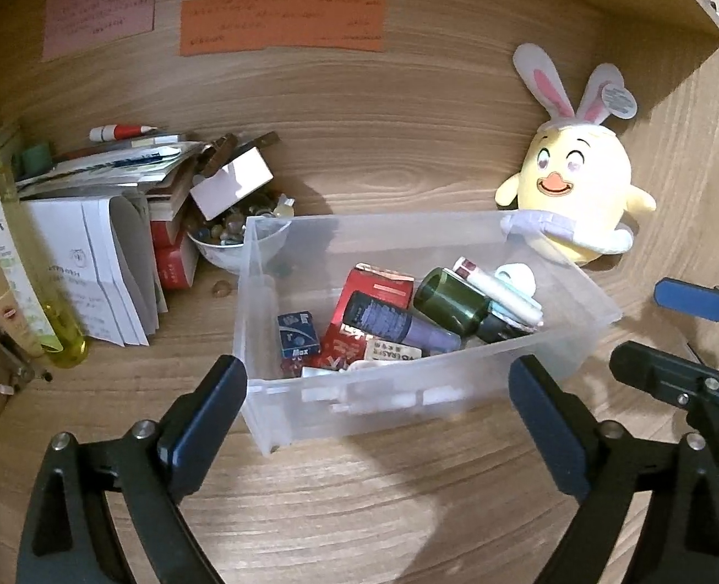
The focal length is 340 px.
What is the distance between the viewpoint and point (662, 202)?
277 mm

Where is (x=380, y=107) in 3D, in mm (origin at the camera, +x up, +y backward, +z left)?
(199, -328, -21)

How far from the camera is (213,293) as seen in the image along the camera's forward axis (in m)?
0.301

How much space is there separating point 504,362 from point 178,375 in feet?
0.751

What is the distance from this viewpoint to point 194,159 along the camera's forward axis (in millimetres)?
287

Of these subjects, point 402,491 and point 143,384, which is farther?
point 143,384

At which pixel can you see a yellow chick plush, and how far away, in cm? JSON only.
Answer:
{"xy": [577, 185], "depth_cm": 29.7}

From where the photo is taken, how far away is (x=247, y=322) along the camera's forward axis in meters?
0.175

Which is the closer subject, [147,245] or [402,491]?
[402,491]

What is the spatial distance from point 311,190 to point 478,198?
8.95 inches

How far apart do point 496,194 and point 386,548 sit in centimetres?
42.9

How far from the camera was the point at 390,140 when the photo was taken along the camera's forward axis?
0.355 metres

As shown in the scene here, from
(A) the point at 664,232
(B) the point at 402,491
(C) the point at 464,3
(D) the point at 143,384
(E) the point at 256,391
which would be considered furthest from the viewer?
(A) the point at 664,232

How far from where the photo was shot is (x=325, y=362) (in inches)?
9.37

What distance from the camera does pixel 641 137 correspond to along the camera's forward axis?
0.921 feet

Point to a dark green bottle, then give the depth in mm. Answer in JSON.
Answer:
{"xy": [450, 298], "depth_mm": 254}

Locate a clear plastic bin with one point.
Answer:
(571, 289)

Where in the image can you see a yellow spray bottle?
(21, 251)

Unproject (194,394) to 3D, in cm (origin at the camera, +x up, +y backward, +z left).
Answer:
(-3.0, -8.7, 4.8)

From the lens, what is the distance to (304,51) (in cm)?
27.1

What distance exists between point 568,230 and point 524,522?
0.900ft

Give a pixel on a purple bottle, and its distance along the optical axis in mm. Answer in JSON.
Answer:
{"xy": [401, 325], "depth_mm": 233}
